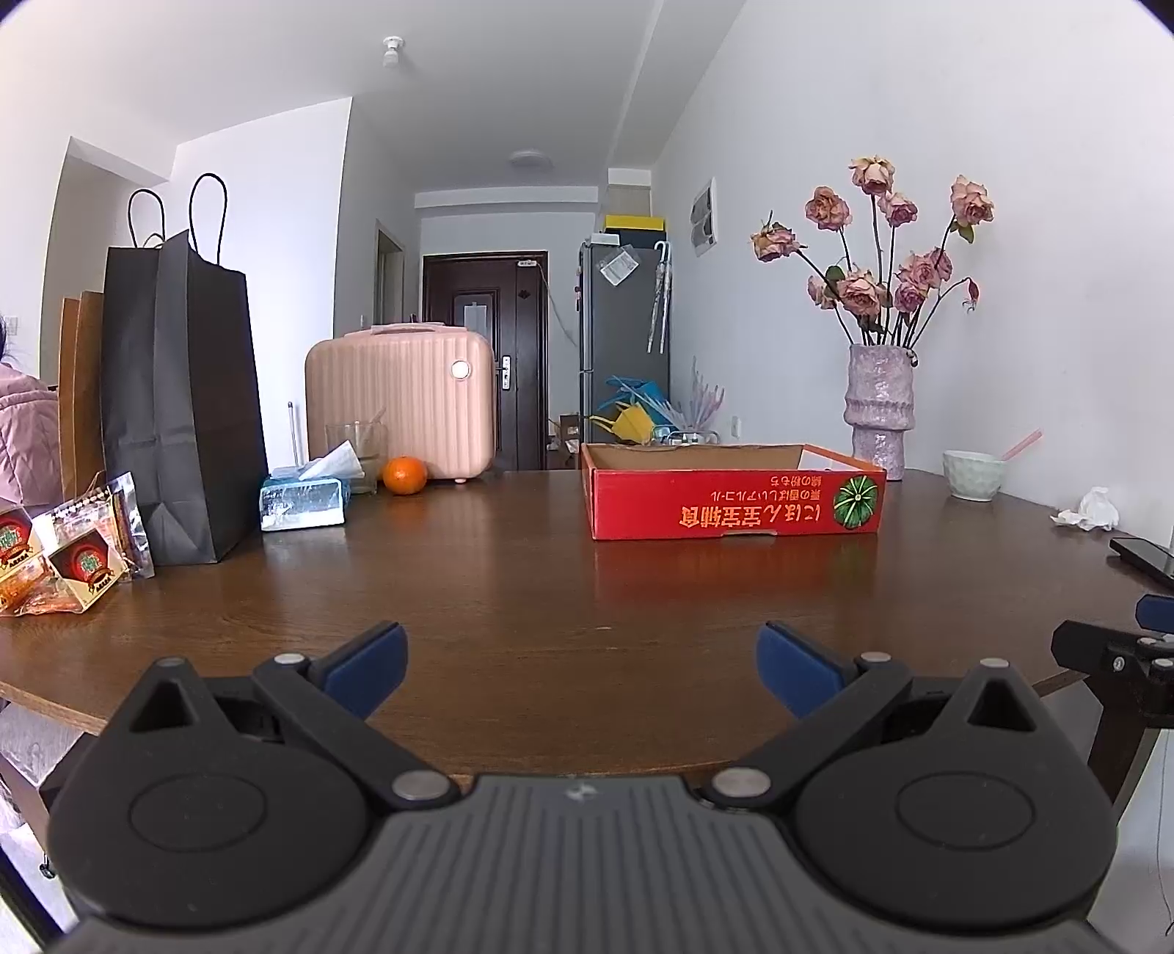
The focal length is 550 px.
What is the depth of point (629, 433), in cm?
305.3
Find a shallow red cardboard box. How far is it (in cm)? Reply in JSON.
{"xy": [734, 503], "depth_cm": 53.1}
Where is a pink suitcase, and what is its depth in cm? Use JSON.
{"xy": [400, 401], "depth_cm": 79.3}
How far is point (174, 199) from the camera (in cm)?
237.7
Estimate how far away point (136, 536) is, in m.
0.39
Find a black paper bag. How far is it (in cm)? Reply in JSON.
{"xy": [180, 397], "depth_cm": 40.6}
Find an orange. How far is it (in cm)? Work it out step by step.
Position in the image: (406, 475)
Edges: (382, 480), (427, 471)
Size in the image = sqrt((427 - 382)**2 + (480 - 471)**2) = 46 px
Actual size ~ 6.6 cm
Depth = focal length * actual size / size in the image = 550 * 6.6 / 46 = 78.9 cm
